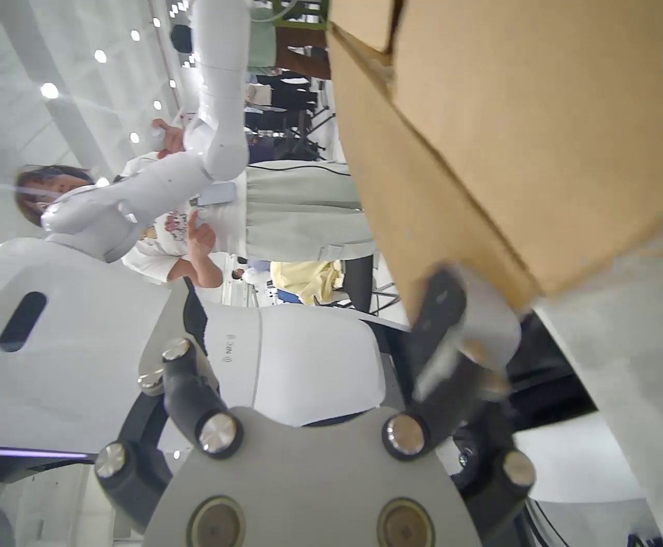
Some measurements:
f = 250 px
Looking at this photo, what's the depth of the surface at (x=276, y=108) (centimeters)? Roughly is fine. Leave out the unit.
317
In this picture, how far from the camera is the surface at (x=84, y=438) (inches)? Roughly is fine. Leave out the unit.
10
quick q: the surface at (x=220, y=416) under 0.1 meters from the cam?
yes
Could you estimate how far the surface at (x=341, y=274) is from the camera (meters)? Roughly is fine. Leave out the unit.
1.31
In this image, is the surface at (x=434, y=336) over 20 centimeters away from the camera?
no
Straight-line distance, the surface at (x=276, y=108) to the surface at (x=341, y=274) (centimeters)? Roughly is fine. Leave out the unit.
286
